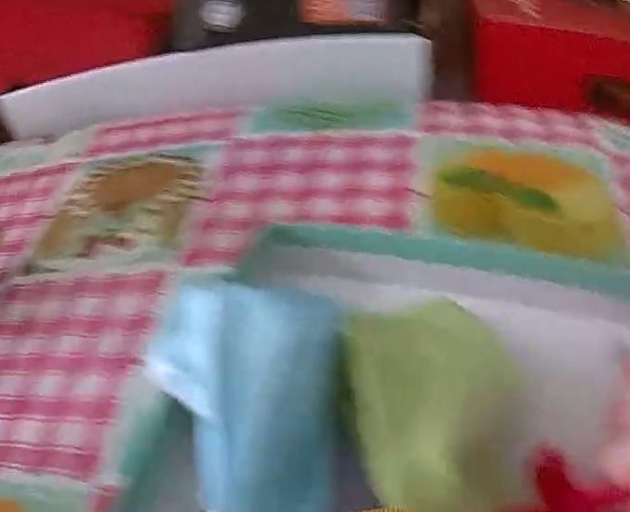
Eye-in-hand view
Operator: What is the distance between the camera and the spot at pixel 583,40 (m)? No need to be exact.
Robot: I'd estimate 0.43 meters.
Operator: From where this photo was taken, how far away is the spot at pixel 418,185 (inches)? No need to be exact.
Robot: Roughly 13 inches from the viewpoint.
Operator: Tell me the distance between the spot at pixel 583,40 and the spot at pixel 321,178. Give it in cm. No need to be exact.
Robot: approx 27 centimeters
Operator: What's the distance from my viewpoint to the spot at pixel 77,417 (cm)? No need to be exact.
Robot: The depth is 24 centimeters.
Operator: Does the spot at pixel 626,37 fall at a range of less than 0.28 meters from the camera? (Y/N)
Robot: N
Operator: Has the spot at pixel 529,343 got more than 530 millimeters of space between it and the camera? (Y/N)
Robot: N
